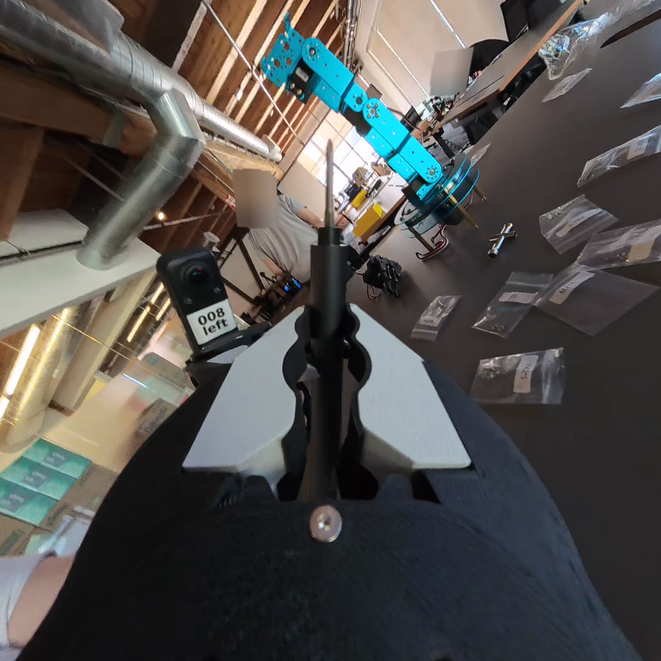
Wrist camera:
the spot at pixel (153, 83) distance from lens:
2.2 m
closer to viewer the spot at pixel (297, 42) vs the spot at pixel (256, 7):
the spot at pixel (297, 42)
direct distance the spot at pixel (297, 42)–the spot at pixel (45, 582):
0.8 m
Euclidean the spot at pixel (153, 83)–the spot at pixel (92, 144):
1.2 m
